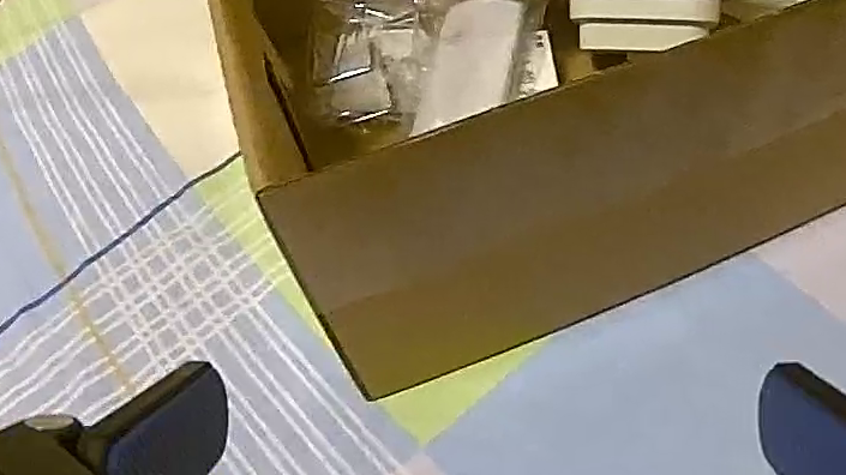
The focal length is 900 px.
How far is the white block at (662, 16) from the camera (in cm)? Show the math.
Actual size ≈ 6.0 cm
Opposite edges: (573, 19), (720, 15)
Size in pixels = √((720 − 573)² + (19 − 15)²) = 147 px
Depth = focal length × actual size ÷ size in pixels = 900 × 6.0 ÷ 147 = 36.7 cm
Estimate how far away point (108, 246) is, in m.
0.372
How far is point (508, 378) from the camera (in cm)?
31.5
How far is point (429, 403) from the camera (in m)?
0.312
